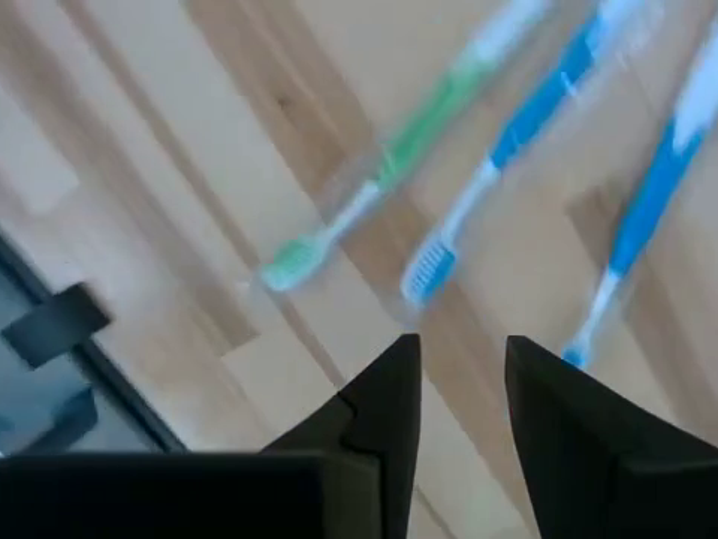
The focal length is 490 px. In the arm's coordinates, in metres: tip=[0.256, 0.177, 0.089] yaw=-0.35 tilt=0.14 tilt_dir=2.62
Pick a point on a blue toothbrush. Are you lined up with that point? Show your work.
Blue toothbrush: at (433, 264)
Spot straight below the gripper: (477, 238)
Error right in the image ≈ -0.017 m
Error up in the image ≈ -0.008 m
Image right, in the arm's axes = (cos(yaw), sin(yaw)) = (cos(-0.35), sin(-0.35)) = (0.939, -0.343)
Image up, in the arm's axes = (-sin(yaw), cos(yaw)) = (0.343, 0.939)
Move = error right × image right + error up × image up = -0.017 × (0.939, -0.343) + (-0.008) × (0.343, 0.939) = (-0.019, -0.002) m
Goal = tip + move = (0.256, 0.177) + (-0.019, -0.002) = (0.237, 0.175) m
Length of the move = √((-0.019)² + (-0.002)²) = 0.019 m
Lined up (within 0.02 m)? 0.019 < 0.02, so yes
